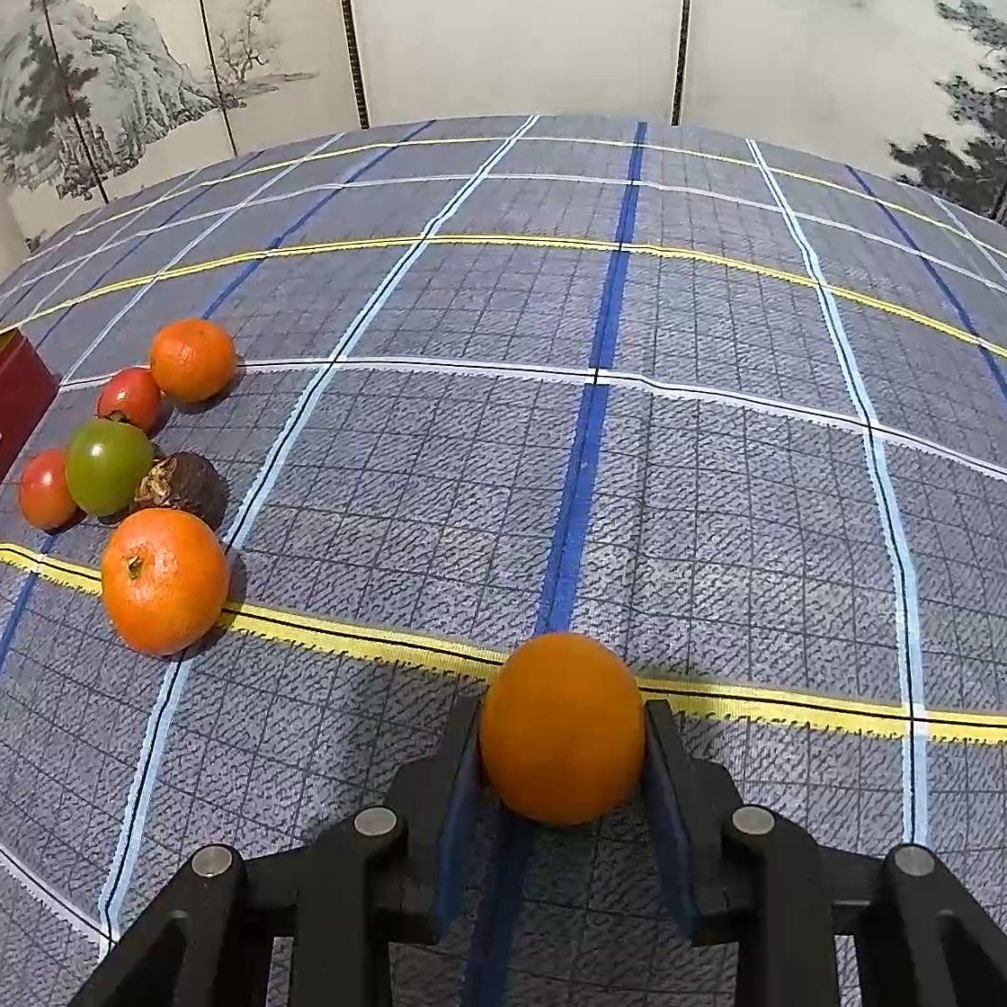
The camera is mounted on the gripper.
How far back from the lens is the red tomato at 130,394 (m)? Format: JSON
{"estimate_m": 0.161}
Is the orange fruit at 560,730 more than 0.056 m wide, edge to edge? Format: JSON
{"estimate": false}
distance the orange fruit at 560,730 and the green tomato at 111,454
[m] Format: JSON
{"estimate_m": 0.176}
